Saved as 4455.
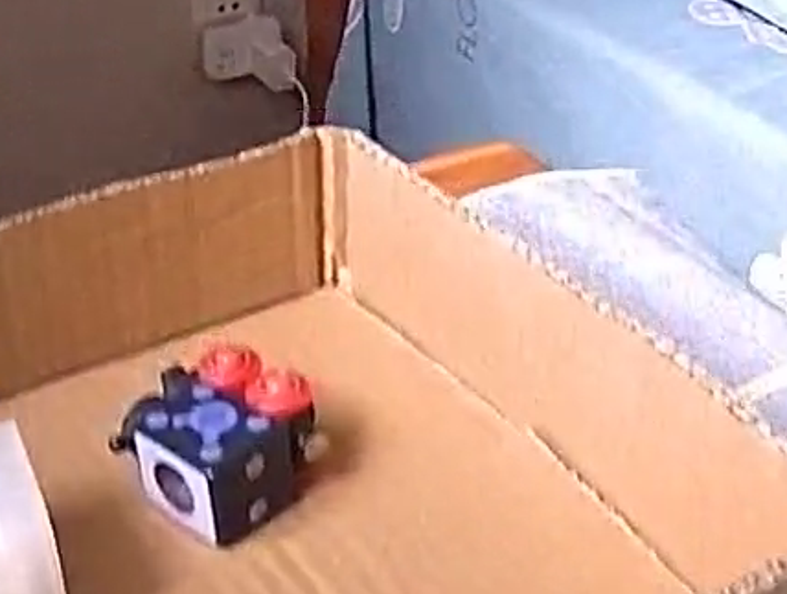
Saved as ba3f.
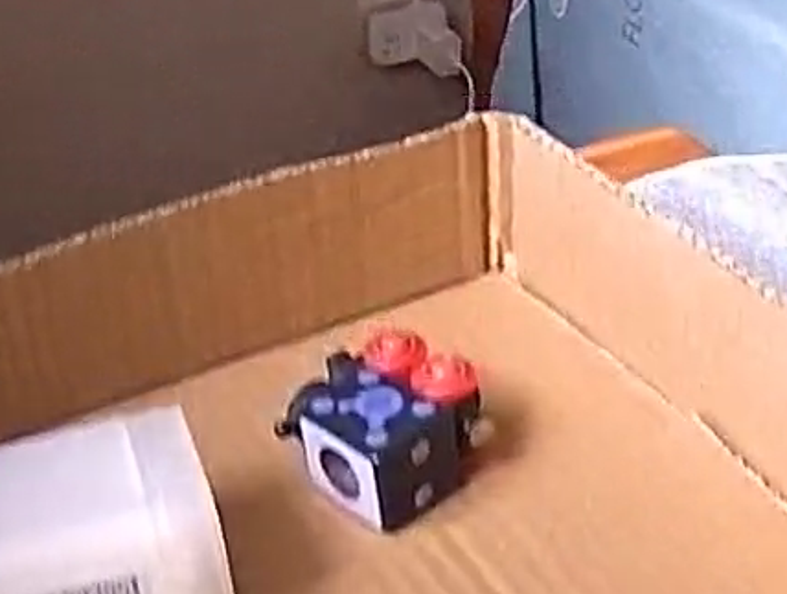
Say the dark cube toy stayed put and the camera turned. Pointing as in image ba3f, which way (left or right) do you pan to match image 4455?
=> right
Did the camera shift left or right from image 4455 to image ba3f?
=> left
